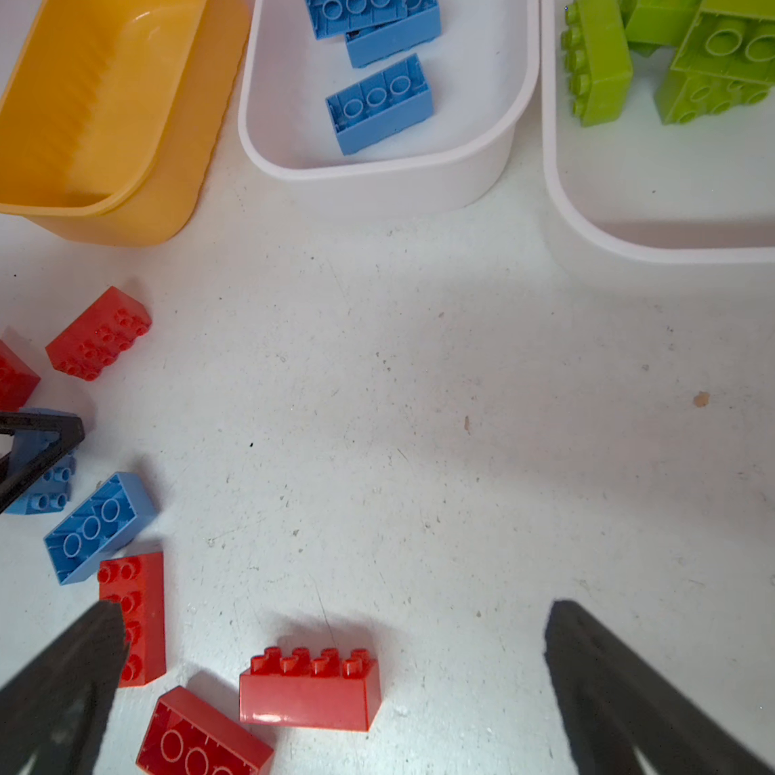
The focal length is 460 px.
Prompt: If rows were numbered upward starting from the bottom edge, which of the blue studded plastic brick at (384, 104) or the red lego at (113, 322) would be in a higher-numbered row?
(A) the blue studded plastic brick (B) the red lego
Response: (A)

Prompt: If this image were a map with north pointing down, which of the red lego at (113, 322) or the blue studded plastic brick at (384, 104) would lie further north?
(A) the blue studded plastic brick (B) the red lego
Response: (B)

Prompt: To drag the blue studded plastic brick at (384, 104) away from the red lego at (113, 322), should I pull it rightward in the picture?
(A) no (B) yes
Response: (B)

